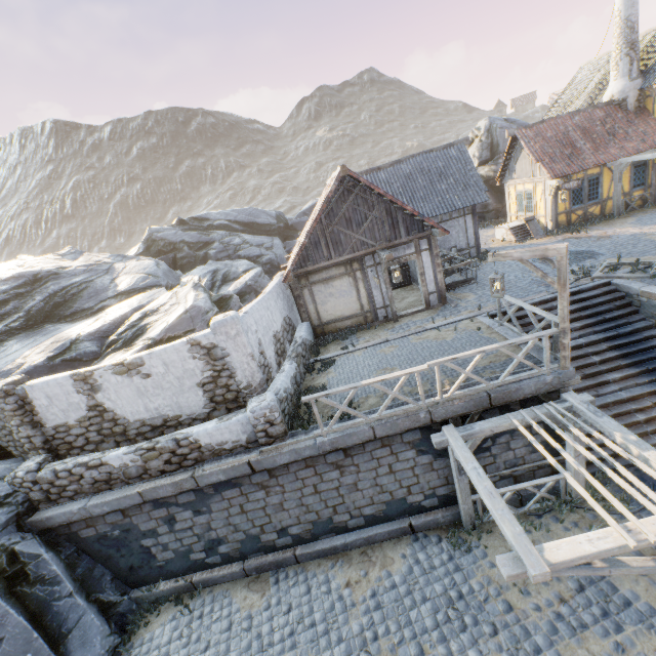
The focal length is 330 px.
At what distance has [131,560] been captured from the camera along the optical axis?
347 inches

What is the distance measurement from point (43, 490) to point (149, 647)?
183 inches

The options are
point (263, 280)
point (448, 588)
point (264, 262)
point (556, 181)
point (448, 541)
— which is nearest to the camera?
point (448, 588)

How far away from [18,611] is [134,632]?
8.65 feet

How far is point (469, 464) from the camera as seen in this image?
638 centimetres

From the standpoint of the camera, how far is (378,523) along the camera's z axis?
8.68 meters

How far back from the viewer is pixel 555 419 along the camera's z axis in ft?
23.8

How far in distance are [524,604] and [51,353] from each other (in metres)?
16.3

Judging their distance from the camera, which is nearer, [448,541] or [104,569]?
[448,541]

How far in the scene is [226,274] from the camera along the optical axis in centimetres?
2234

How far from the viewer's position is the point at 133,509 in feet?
28.0

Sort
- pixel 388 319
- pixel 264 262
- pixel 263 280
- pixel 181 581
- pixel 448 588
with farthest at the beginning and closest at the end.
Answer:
pixel 264 262 > pixel 263 280 > pixel 388 319 > pixel 181 581 > pixel 448 588

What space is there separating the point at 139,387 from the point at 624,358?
1407cm

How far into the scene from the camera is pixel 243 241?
27.9 m

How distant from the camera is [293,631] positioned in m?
7.36

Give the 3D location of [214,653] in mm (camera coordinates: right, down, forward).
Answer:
(-2557, 7348, 7406)

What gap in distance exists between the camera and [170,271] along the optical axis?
74.3 ft

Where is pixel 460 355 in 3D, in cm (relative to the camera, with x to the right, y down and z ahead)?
(302, 62, 746)

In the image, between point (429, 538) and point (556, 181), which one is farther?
point (556, 181)

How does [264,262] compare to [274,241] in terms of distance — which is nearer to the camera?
[264,262]

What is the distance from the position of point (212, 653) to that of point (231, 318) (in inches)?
301

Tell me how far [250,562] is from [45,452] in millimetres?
6315

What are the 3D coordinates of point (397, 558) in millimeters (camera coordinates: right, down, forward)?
(1722, 5728, 8164)
